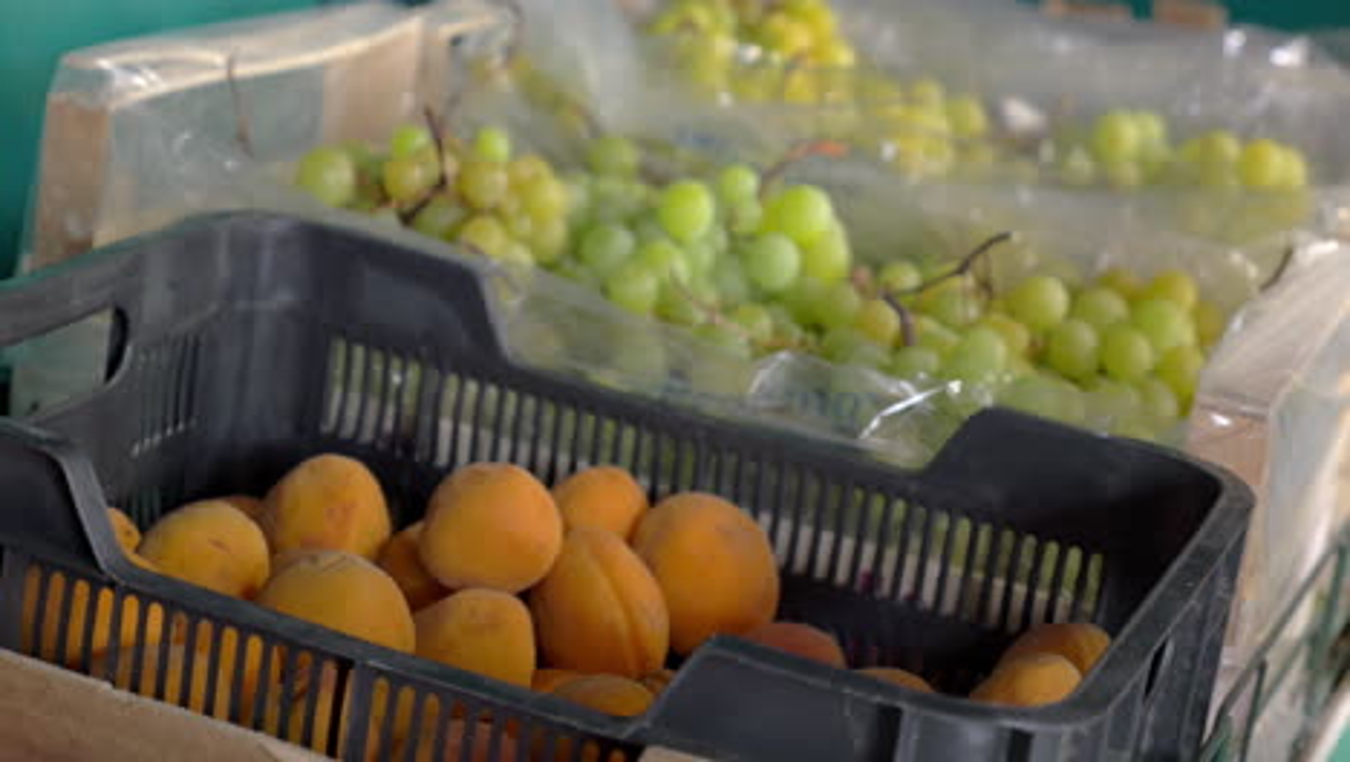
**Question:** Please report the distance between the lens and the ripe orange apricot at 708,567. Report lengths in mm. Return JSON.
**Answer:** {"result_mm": 880}

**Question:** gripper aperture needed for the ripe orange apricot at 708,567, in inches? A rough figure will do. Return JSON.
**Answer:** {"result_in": 2}

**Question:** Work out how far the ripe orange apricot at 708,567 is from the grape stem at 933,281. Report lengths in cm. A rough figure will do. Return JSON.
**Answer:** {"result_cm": 25}

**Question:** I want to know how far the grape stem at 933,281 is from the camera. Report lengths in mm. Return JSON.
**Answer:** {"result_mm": 1099}

